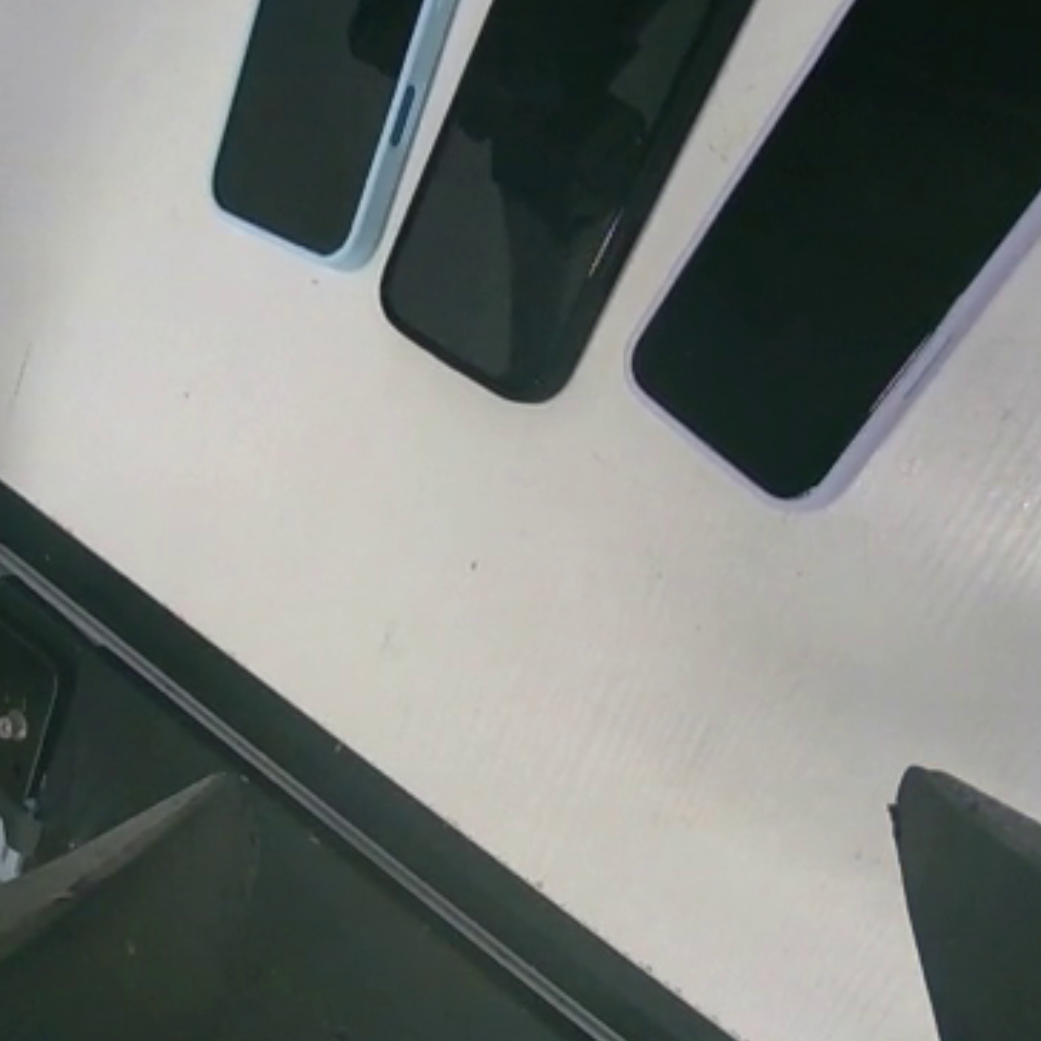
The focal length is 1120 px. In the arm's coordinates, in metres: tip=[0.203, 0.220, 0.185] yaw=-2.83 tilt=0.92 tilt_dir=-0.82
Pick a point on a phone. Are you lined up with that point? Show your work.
Phone: pixel (596, 58)
Where the gripper would land, going straight down: (893, 679)
Gap right in the picture ≈ -0.083 m
Gap up in the picture ≈ 0.175 m
Picture right, in the arm's axes = (cos(yaw), sin(yaw)) = (cos(-2.83), sin(-2.83)) = (-0.952, -0.307)
Picture up, in the arm's axes = (-sin(yaw), cos(yaw)) = (0.307, -0.952)
Move = gap right · picture right + gap up · picture up = -0.083 · (-0.952, -0.307) + 0.175 · (0.307, -0.952) = (0.133, -0.141) m
Target = tip + move = (0.203, 0.220) + (0.133, -0.141) = (0.336, 0.079) m
Distance to move = √(0.133² + (-0.141)²) = 0.194 m
Lined up (within 0.02 m)? 0.194 ≥ 0.02, so no
